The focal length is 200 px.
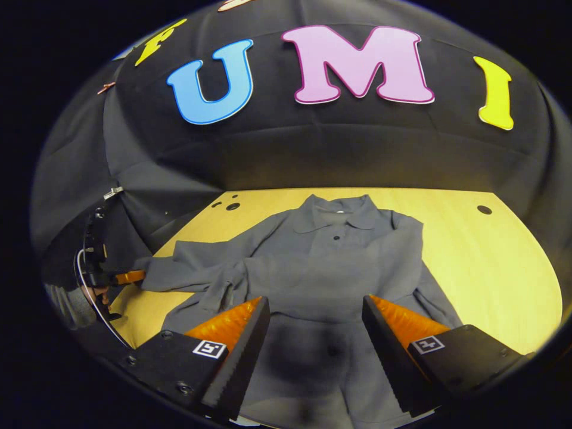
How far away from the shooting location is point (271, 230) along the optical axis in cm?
48.1

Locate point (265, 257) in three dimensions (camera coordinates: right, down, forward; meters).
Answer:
(-0.046, 0.104, 0.405)

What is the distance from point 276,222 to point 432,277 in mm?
393

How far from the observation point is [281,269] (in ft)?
1.185

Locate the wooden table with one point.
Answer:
(499, 256)

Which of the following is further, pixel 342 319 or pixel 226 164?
pixel 226 164

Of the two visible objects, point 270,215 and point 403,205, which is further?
point 270,215

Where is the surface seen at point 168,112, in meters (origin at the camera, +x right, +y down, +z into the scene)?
(-0.436, -0.411, 0.493)

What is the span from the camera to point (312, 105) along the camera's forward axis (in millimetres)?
425

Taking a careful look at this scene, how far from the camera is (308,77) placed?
14.20 inches

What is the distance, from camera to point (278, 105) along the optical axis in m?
0.446

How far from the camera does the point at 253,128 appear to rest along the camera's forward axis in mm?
522

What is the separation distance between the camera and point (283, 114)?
1.525 feet

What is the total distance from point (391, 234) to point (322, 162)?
0.338m

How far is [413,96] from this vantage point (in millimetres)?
309

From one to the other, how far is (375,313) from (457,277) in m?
0.277

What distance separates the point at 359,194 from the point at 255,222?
1.104 feet
